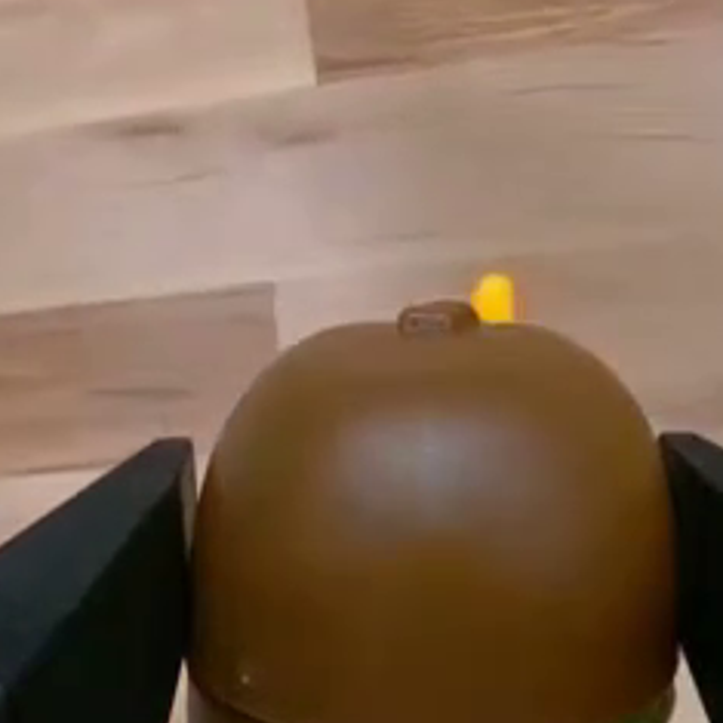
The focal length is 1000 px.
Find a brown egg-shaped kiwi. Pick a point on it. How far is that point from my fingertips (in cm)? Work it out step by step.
Where the fingertips would meet: pixel (437, 481), depth ≈ 10.9 cm
Brown egg-shaped kiwi: pixel (435, 521), depth ≈ 8.3 cm
Ahead = object depth - fingertip depth = 8.3 - 10.9 = -2.6 cm
Right of the fingertips ≈ -0.3 cm
Down from the fingertips ≈ -0.1 cm
Straight-line distance = √(ahead² + right² + down²) = √((-2.6)² + (-0.3)² + (-0.1)²) = 2.6 cm
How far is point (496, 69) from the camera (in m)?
0.222
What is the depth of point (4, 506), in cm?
27.0
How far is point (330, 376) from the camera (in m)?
0.093
